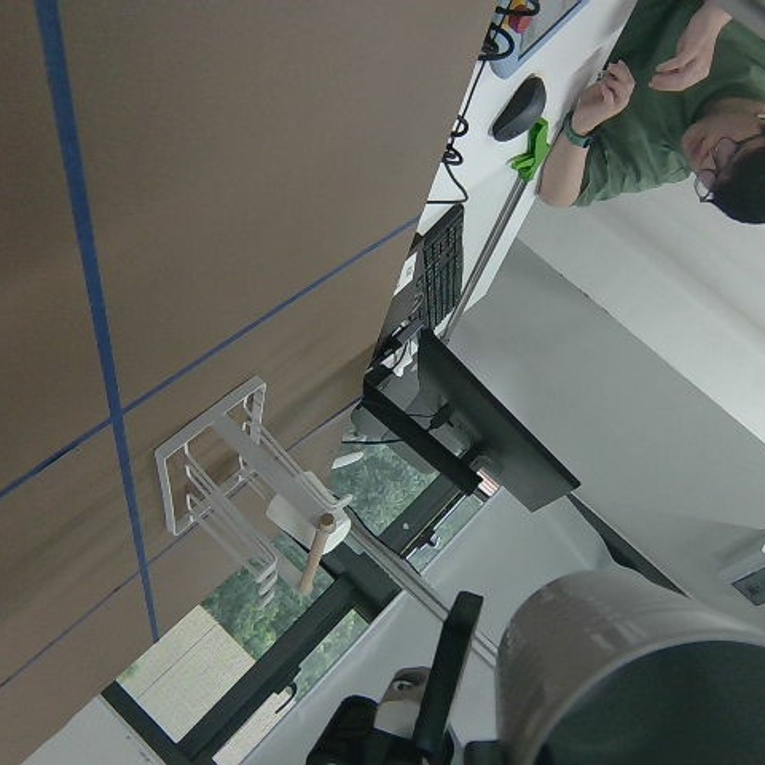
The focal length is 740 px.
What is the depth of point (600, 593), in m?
0.205
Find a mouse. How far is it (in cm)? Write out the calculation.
Position in the image: (526, 104)
Opposite edges: (501, 140), (543, 82)
Span in the image = √((543 - 501)² + (140 - 82)²) = 72 px
Real span ≈ 10.2 cm
Depth = focal length · real span / span in the image = 740 · 10.2 / 72 = 104.8 cm
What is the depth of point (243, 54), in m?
0.432
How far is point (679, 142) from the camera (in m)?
1.502
